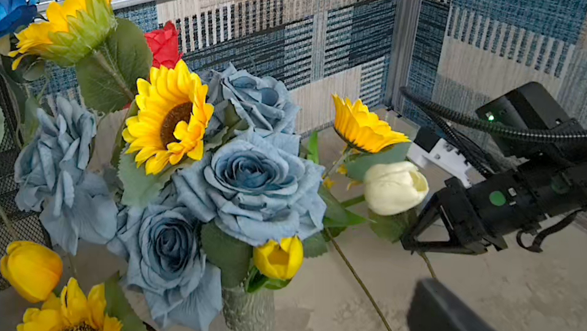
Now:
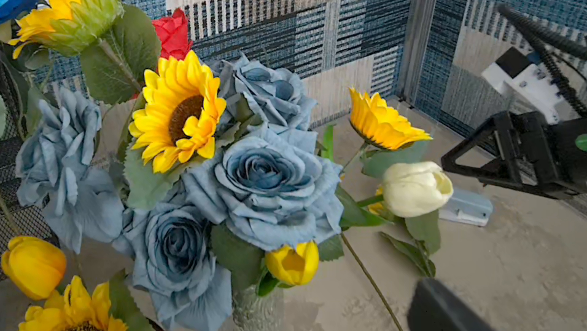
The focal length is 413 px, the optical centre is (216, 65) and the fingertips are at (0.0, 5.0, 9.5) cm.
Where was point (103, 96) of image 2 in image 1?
[97, 105]
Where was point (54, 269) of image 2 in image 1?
[52, 272]
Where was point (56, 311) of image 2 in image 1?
[53, 312]
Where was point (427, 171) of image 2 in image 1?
[404, 170]
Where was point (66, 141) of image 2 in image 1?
[62, 146]
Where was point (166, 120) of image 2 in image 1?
[158, 126]
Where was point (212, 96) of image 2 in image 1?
[200, 102]
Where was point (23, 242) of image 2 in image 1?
[21, 246]
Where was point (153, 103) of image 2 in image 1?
[145, 109]
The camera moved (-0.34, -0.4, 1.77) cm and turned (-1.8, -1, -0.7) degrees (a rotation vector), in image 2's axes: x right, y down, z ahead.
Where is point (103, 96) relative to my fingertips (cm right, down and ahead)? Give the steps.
Same point in image 1: (97, 105)
Lens distortion: small
Without the rotation = (97, 105) rotated by (1.8, 1, 0.7) degrees = (105, 90)
Parallax in y = 90 - 96 = -6 px, too small to triangulate
Estimated depth: about 32.8 cm
Right of the camera: about -8.9 cm
Down from the camera: about 2.3 cm
From the fingertips = (right, down, depth) - fingertips = (-8.9, 2.3, 32.8) - (0.0, 5.0, 9.5) = (-8.9, -2.7, 23.3) cm
Between the fingers? no
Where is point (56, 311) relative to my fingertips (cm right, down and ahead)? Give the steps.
Same point in image 1: (53, 312)
Lens distortion: small
Without the rotation = (53, 312) rotated by (1.8, 1, 0.7) degrees = (61, 291)
Parallax in y = 291 - 311 = -20 px
Pixels from centre = 291 - 65 = 226 px
Depth = (focal length * move down - pixels from centre * move ahead) / parallax = (413 * (-0.4) - 226 * 1.77) / (-20) = (-165.2 - 400.02) / (-20) = -565.22 / (-20) = 28.3 cm
Right of the camera: about -10.9 cm
Down from the camera: about 15.8 cm
From the fingertips = (right, down, depth) - fingertips = (-10.9, 15.8, 28.3) - (0.0, 5.0, 9.5) = (-10.9, 10.8, 18.8) cm
Between the fingers? no
